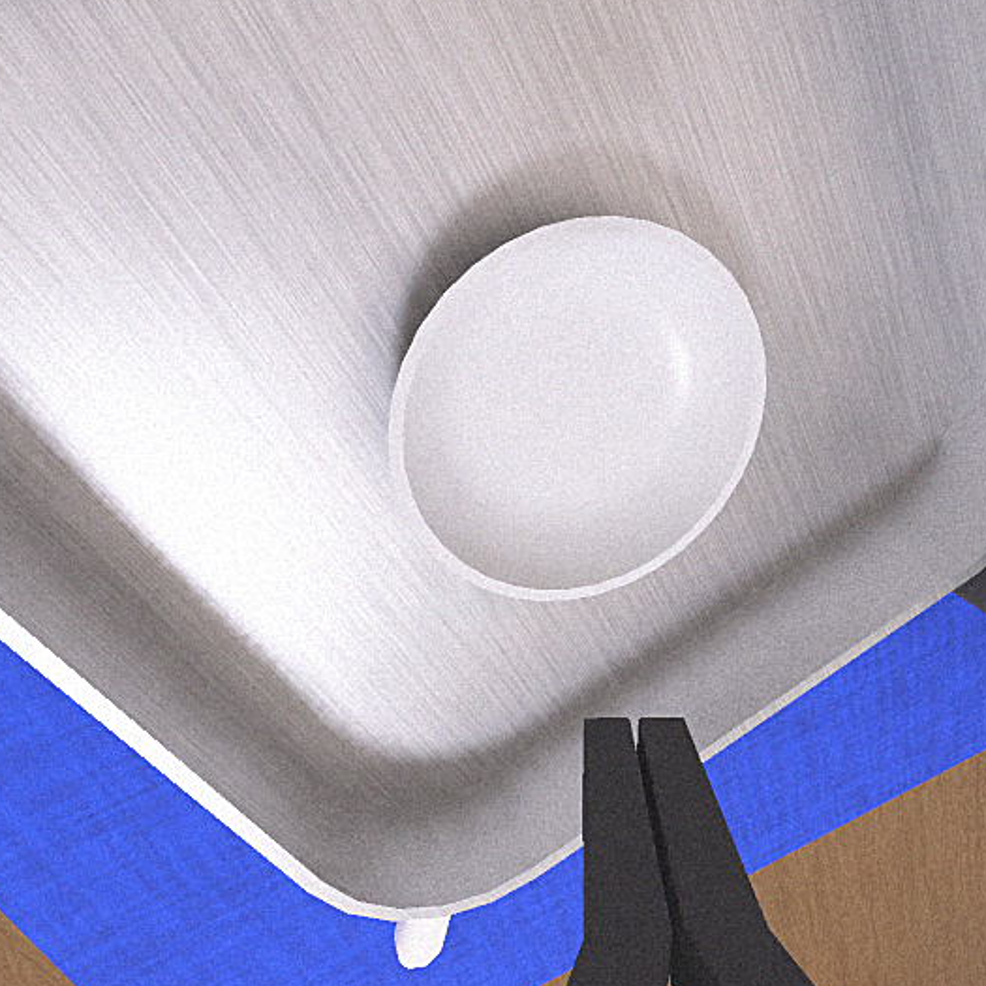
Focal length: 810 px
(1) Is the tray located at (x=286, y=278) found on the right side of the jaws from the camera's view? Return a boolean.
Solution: False
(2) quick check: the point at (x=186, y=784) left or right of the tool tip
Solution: Left.
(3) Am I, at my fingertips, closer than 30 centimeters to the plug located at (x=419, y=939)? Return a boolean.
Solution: True
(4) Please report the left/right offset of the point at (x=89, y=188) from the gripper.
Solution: 9.2 centimeters to the left.
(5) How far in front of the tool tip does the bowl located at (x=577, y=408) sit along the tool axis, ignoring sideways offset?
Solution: 10.5 centimeters.
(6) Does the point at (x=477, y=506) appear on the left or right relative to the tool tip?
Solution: Left.
